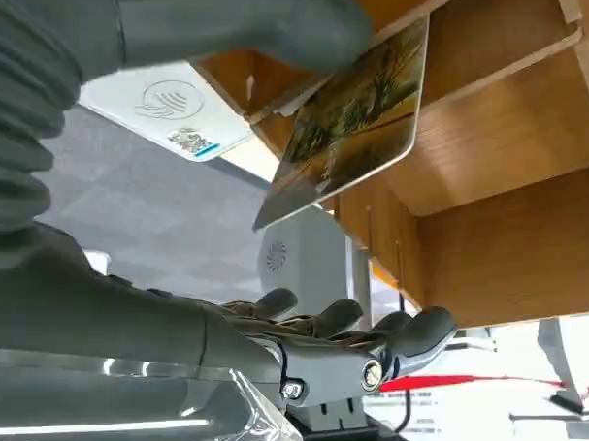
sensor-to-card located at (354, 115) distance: 11.3 centimetres
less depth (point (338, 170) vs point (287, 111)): point (338, 170)
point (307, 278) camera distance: 116.8 centimetres
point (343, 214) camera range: 16.8 centimetres
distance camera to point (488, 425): 492.8 centimetres
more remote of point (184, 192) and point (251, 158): point (184, 192)
